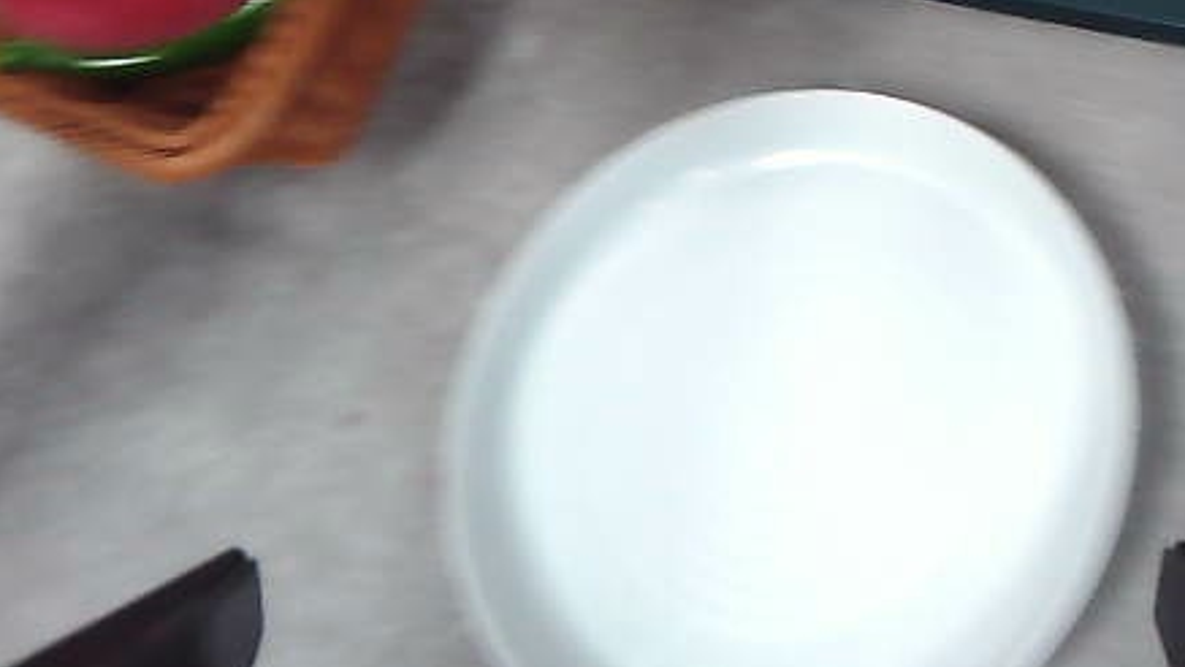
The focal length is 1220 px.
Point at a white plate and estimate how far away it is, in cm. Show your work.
Position in the image: (790, 432)
Edges: (448, 446), (1134, 446)
Apparent size = 1134 - 448 = 686 px
True size ≈ 18.6 cm
Distance from the camera = focal length * true size / apparent size = 1220 * 18.6 / 686 = 33.1 cm
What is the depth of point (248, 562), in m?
0.125
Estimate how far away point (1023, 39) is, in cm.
34.0
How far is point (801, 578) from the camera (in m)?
0.309
